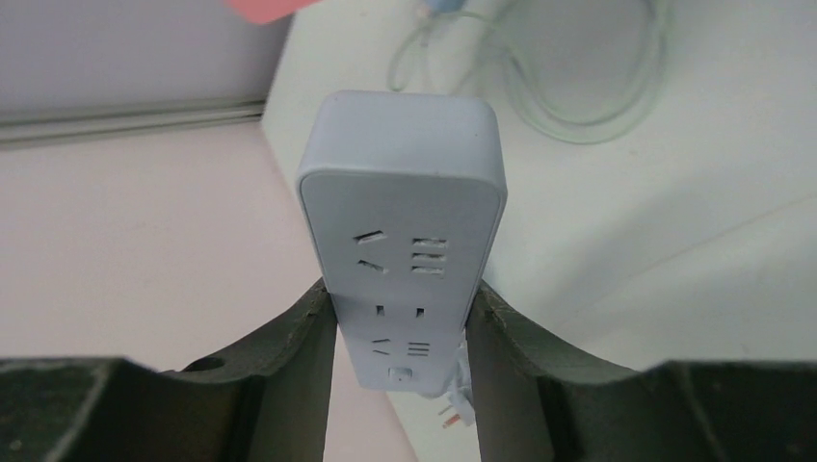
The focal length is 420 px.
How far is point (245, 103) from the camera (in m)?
0.672
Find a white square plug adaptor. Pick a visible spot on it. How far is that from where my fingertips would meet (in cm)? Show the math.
Where the fingertips would meet: at (407, 284), depth ≈ 14.9 cm
White square plug adaptor: at (401, 183), depth ≈ 8.5 cm
Ahead = object depth − fingertip depth = 8.5 − 14.9 = -6.4 cm
Right of the fingertips ≈ 0.0 cm
Down from the fingertips ≈ -2.9 cm
Total distance = √(ahead² + right² + down²) = √((-6.4)² + 0.0² + (-2.9)²) = 7.0 cm
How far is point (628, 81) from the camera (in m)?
0.245
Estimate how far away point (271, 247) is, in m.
0.613
